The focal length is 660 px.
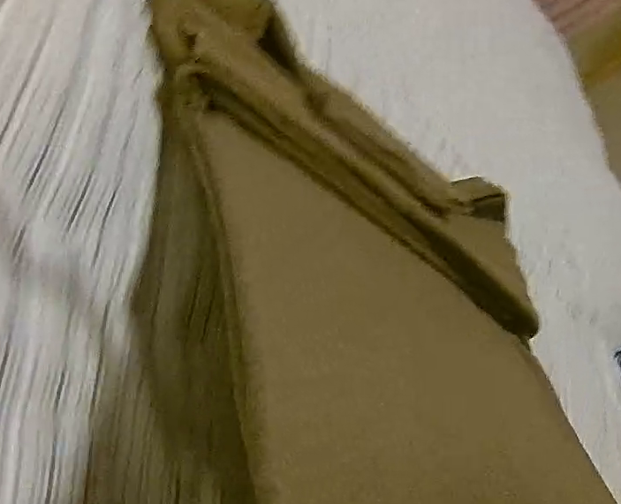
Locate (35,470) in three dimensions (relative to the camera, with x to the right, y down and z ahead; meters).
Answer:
(-0.100, 0.076, 0.215)

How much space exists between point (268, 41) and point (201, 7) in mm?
53

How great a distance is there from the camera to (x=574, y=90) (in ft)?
4.881

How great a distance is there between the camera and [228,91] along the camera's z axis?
0.373 m

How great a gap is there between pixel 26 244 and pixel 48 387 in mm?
63

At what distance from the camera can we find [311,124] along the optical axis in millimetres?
403

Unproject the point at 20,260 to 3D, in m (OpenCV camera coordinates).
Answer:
(-0.117, 0.000, 0.251)

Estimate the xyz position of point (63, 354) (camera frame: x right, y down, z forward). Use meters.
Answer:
(-0.098, 0.038, 0.245)

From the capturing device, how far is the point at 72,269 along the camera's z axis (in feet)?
0.876

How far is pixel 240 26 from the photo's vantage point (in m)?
0.434

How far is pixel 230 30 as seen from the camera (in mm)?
423

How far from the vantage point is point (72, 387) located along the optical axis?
241 millimetres

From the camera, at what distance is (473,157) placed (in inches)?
29.99

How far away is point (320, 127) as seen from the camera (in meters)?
0.412
